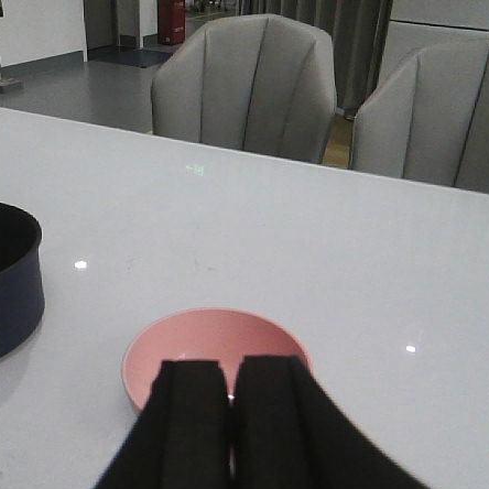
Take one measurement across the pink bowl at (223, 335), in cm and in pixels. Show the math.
Physical size ≈ 13.0 cm
Opposite edges: (123, 366), (294, 338)
Size in the image = √((294 - 123)² + (366 - 338)²) = 173 px
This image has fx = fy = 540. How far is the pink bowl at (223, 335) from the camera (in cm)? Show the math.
Distance from the camera = focal length × physical size / size in the image = 540 × 13.0 / 173 = 40.6 cm
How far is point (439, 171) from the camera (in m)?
1.221
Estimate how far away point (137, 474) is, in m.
0.076
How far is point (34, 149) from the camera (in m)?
0.915
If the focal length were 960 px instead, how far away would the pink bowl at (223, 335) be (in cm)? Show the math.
Distance from the camera = focal length × physical size / size in the image = 960 × 13.0 / 173 = 72.1 cm
